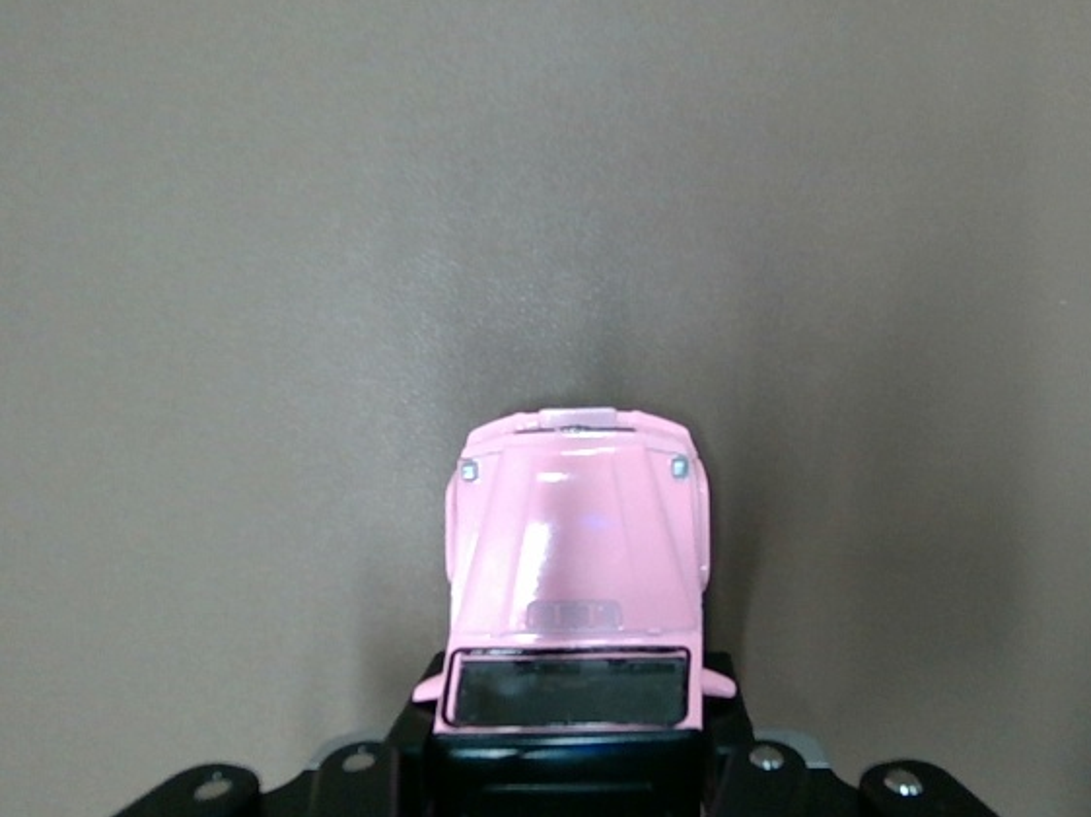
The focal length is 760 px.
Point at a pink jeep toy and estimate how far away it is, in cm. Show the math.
Position in the image: (576, 508)
Opposite edges: (568, 409), (574, 728)
Size in the image = sqrt((574 - 568)^2 + (728 - 409)^2) = 319 px
Physical size ≈ 5.7 cm
Depth = focal length * physical size / size in the image = 760 * 5.7 / 319 = 13.6 cm
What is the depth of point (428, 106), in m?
0.169
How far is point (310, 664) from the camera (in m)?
0.168
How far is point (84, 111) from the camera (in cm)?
16.9
